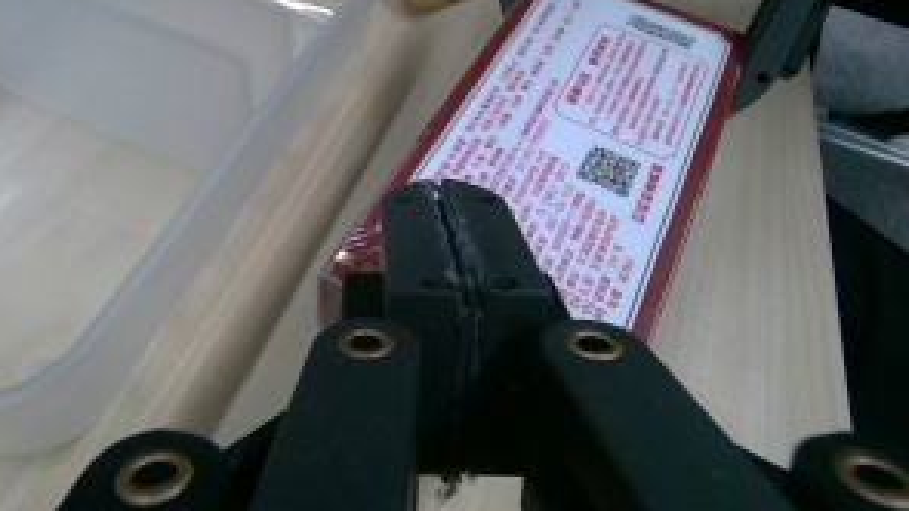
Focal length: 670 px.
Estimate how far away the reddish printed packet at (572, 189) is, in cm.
13.9
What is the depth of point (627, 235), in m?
0.135
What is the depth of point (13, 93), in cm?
25.1
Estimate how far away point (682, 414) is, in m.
0.061
